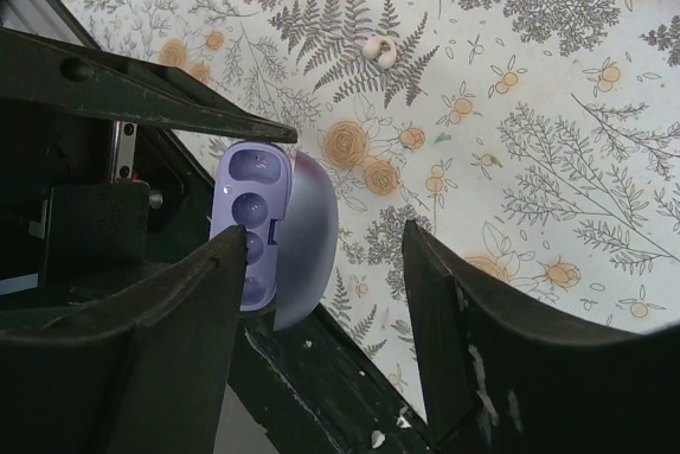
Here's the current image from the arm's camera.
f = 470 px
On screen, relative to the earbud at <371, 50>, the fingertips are lower.
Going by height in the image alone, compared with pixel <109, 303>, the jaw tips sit higher.
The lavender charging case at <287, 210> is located 2cm from the end effector's fingertips.
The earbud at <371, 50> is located 24cm from the end effector's fingertips.
